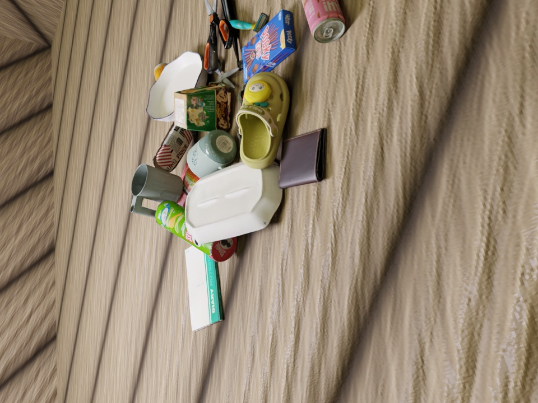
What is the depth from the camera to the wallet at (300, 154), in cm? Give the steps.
Edges: (325, 128), (280, 187)
True size across the view ≈ 13.4 cm
Apparent size = √((325 − 280)² + (187 − 128)²) = 74 px
Focal length ≈ 510 px
Depth = focal length × true size ÷ apparent size = 510 × 13.4 ÷ 74 = 92.4 cm
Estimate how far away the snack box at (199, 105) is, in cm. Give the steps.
Edges: (174, 107), (230, 107)
True size across the view ≈ 13.1 cm
Apparent size = 230 − 174 = 56 px
Depth = focal length × true size ÷ apparent size = 510 × 13.1 ÷ 56 = 119.3 cm
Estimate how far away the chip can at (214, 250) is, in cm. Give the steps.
Edges: (156, 209), (233, 254)
True size across the view ≈ 20.5 cm
Apparent size = √((233 − 156)² + (254 − 209)²) = 89 px
Depth = focal length × true size ÷ apparent size = 510 × 20.5 ÷ 89 = 117.5 cm
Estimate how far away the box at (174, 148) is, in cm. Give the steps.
Edges: (184, 129), (161, 169)
True size across the view ≈ 11.9 cm
Apparent size = √((184 − 161)² + (169 − 129)²) = 46 px
Depth = focal length × true size ÷ apparent size = 510 × 11.9 ÷ 46 = 131.9 cm
